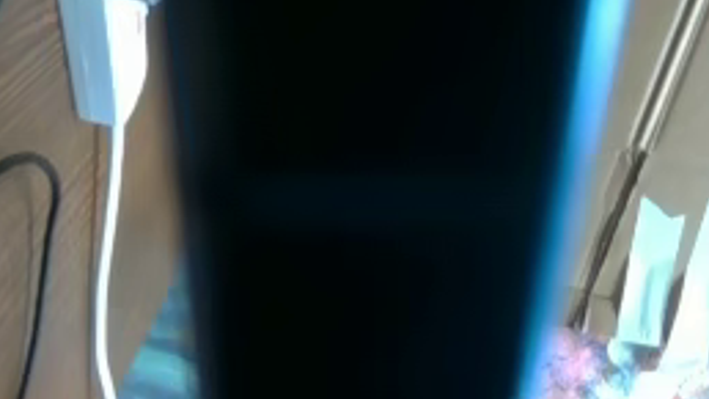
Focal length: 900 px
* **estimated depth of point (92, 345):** 0.600m.
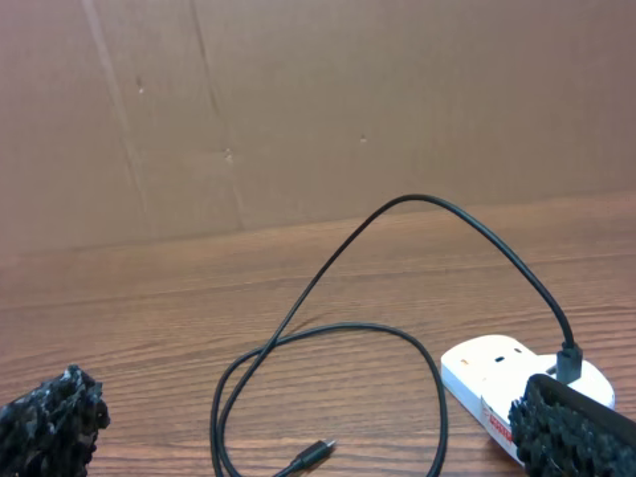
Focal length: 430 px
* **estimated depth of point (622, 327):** 0.354m.
